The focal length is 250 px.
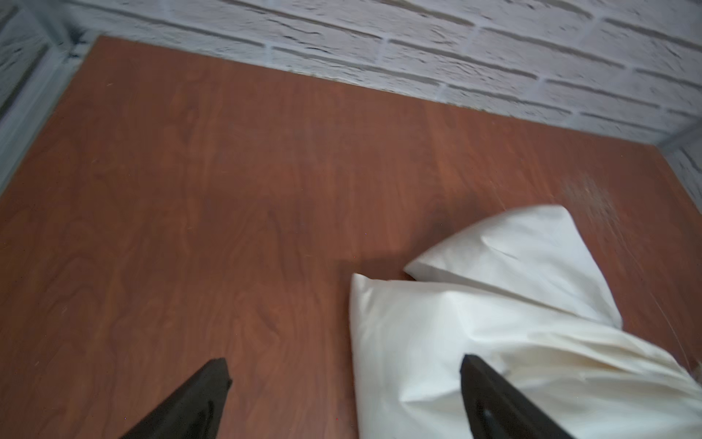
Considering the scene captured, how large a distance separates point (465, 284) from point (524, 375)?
0.091 meters

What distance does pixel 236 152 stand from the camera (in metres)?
0.328

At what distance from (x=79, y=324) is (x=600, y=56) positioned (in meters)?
0.810

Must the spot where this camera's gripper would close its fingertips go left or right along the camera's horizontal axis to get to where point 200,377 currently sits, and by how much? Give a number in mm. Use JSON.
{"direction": "left", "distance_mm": 47}

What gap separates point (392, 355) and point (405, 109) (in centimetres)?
37.6

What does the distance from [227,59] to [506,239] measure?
490mm

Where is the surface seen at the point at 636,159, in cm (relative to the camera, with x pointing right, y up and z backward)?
(62.4, 13.5, -52.6)

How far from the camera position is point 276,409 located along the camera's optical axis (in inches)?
9.06

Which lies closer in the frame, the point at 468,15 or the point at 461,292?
the point at 461,292

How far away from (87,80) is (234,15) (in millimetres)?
214

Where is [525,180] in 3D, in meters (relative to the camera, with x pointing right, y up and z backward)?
(0.312, 0.074, -0.426)

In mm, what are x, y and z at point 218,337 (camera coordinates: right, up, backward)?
(-125, -103, -243)

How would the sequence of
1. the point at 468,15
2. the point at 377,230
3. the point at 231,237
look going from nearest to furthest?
the point at 231,237
the point at 377,230
the point at 468,15

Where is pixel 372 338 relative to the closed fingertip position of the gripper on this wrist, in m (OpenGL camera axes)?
(0.024, -0.042, -0.121)

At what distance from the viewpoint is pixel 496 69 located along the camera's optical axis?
1.471 ft

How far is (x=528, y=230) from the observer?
9.95 inches

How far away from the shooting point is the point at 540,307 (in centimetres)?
23.3

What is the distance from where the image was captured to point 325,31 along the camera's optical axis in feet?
1.282

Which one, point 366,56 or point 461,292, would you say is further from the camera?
point 366,56

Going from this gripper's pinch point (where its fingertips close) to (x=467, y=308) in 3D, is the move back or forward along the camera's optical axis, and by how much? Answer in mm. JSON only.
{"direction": "forward", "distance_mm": 120}

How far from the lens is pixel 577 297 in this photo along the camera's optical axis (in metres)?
0.255

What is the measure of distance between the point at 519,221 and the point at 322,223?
219mm

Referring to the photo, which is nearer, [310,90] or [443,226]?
[443,226]

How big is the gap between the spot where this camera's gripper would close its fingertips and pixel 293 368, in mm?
179

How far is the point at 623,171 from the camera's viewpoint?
499 mm

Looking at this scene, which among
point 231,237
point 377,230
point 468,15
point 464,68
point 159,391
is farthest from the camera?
point 464,68

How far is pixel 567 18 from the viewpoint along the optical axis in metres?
0.384
